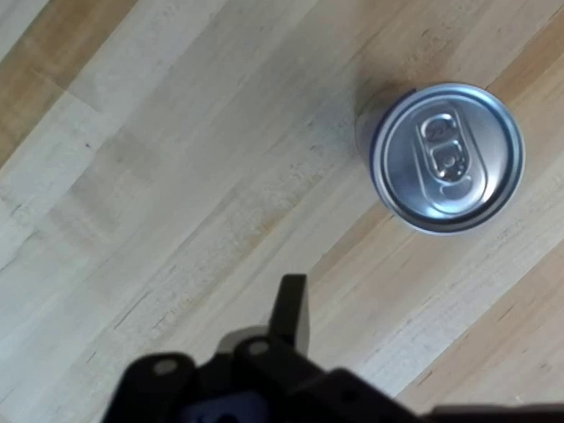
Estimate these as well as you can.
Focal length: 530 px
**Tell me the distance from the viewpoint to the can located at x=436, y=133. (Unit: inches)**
6.9 inches or so.

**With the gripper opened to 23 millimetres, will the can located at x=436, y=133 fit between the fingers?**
Nope

